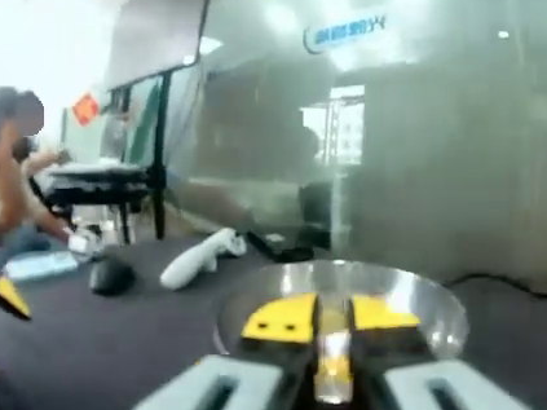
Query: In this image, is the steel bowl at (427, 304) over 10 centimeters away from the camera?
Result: Yes
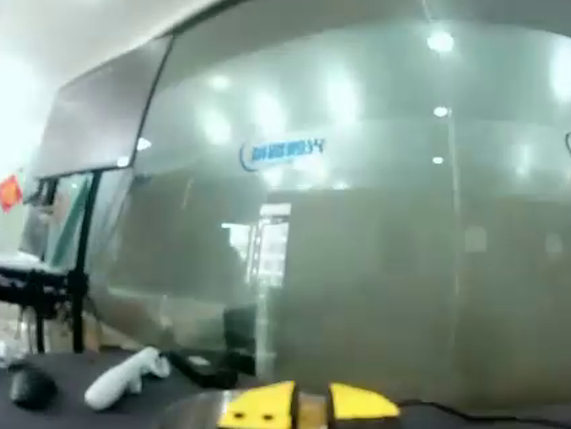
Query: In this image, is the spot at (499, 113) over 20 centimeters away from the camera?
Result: Yes
